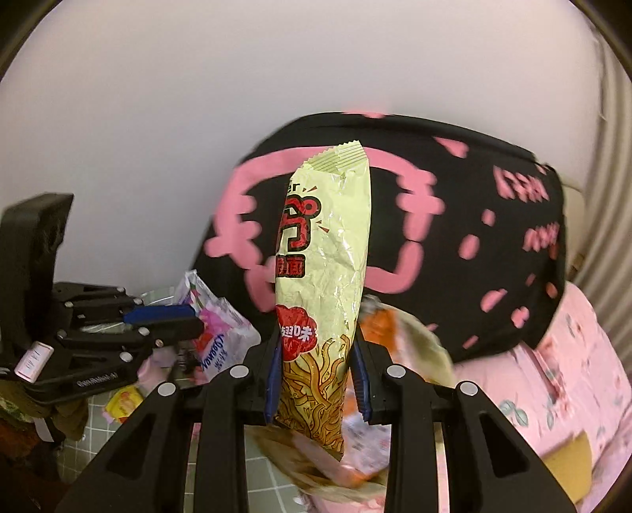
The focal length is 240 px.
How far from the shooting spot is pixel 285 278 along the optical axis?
4.26 inches

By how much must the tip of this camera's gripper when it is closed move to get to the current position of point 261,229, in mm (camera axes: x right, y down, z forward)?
(-72, -82, 179)

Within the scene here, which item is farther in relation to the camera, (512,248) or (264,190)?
(512,248)

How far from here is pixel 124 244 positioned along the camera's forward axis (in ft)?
1.097

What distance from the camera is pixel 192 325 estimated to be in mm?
162

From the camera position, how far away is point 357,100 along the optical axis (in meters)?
0.303

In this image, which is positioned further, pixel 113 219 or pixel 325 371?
pixel 113 219

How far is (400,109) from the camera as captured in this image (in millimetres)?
324

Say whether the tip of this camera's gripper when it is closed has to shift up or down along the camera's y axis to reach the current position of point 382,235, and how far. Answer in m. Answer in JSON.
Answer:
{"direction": "up", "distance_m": 0.073}

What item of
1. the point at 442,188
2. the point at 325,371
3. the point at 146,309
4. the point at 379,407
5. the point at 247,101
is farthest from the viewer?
the point at 442,188

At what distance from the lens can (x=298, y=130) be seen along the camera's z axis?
0.297 metres

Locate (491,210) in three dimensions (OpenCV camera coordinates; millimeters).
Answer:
(312, -96, 345)

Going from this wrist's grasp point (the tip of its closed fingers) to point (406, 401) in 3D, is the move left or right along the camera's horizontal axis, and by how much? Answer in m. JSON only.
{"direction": "right", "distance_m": 0.028}

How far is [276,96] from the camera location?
0.905 feet

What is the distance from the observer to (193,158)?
11.69 inches

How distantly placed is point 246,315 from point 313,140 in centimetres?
25.6

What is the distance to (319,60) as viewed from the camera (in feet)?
0.825

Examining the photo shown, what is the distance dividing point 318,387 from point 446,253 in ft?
1.041

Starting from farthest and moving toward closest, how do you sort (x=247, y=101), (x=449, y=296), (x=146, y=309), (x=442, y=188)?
(x=449, y=296)
(x=442, y=188)
(x=247, y=101)
(x=146, y=309)

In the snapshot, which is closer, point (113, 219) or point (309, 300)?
point (309, 300)

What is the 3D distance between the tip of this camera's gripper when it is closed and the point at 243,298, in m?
0.219

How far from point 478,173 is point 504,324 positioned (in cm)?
49.7

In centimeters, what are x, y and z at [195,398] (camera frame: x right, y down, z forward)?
(-4.3, 4.7, 6.9)

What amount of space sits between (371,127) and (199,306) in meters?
0.319

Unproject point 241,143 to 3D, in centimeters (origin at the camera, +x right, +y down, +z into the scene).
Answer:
(-10.6, -17.4, 30.6)

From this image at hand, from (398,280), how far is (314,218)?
0.255m

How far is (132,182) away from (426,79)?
0.507 meters
